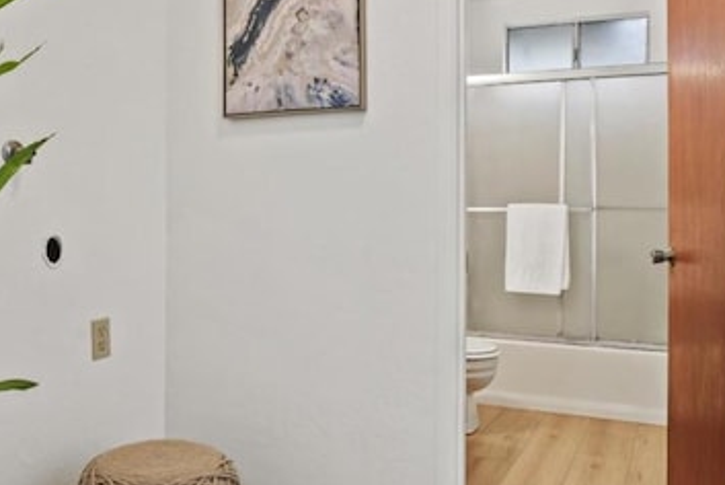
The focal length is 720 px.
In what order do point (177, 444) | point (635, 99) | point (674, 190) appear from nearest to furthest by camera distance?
point (177, 444) < point (674, 190) < point (635, 99)

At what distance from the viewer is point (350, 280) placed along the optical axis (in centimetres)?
209

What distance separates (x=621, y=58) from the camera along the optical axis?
4.30 meters

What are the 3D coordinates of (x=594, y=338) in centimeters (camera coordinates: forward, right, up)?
(403, 127, -52)

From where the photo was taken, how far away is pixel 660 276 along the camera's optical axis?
3.94m

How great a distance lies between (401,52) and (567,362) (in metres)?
2.45

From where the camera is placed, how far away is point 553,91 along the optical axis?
4.20 metres

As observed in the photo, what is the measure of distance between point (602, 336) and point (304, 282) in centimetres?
242

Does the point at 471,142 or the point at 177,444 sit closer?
the point at 177,444

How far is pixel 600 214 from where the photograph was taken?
411cm

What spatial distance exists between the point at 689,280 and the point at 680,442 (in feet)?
1.68

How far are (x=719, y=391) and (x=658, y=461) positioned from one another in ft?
4.47

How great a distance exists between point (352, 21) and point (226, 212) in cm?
70

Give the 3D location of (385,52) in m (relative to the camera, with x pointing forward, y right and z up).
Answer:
(2.01, 0.06, 0.54)

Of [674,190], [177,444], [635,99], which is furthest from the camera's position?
[635,99]

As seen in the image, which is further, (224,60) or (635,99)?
(635,99)

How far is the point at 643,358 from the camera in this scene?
3765mm

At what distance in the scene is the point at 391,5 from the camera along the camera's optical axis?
1999 millimetres

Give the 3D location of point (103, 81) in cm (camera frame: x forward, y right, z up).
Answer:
(203, -75, 47)

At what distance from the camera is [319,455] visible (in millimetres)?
2136

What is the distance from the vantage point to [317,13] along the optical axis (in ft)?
6.80

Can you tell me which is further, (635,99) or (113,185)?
(635,99)

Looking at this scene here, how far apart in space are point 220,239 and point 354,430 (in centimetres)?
72
